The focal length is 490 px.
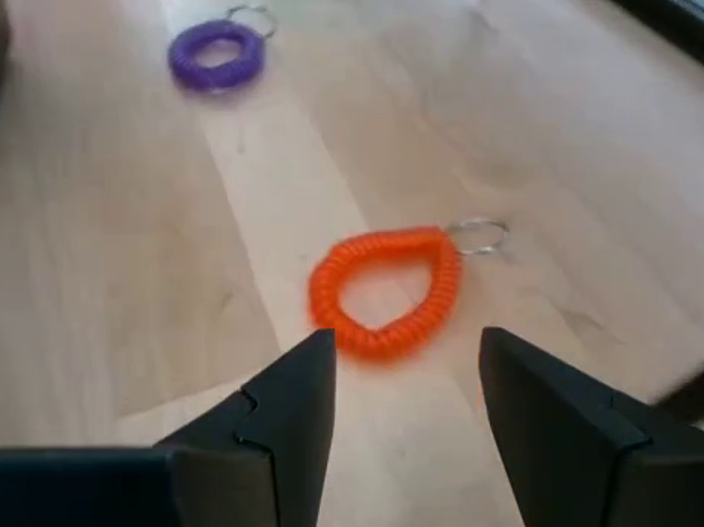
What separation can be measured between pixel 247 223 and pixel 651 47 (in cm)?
30.7

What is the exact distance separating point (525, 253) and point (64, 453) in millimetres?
180

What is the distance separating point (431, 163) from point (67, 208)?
149 mm

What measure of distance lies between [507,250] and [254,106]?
136 mm

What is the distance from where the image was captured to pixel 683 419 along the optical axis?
0.150m

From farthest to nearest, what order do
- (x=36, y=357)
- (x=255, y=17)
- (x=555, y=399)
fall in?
1. (x=255, y=17)
2. (x=36, y=357)
3. (x=555, y=399)

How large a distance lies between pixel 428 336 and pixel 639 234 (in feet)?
0.372

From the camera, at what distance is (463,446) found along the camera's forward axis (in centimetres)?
13.9

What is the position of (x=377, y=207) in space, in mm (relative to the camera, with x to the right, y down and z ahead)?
(10, -23, 198)

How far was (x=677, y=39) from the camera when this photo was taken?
0.314 m

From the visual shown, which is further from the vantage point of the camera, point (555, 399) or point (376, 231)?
point (376, 231)

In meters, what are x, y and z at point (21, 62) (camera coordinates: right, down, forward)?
(-0.161, -0.098, 0.238)

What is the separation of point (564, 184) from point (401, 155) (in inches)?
2.97

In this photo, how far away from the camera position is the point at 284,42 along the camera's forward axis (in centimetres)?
27.5

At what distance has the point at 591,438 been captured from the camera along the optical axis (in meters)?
0.063

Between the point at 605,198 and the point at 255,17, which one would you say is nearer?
the point at 605,198

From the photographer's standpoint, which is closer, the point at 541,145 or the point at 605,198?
the point at 605,198

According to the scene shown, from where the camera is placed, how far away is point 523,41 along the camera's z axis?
307 millimetres

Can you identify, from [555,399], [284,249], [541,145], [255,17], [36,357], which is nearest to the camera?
[555,399]

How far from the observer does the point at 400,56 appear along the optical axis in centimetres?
27.9

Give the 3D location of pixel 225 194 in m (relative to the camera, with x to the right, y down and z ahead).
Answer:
(-0.050, -0.027, 0.194)

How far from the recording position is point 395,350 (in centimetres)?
15.3

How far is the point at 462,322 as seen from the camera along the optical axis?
6.55 inches
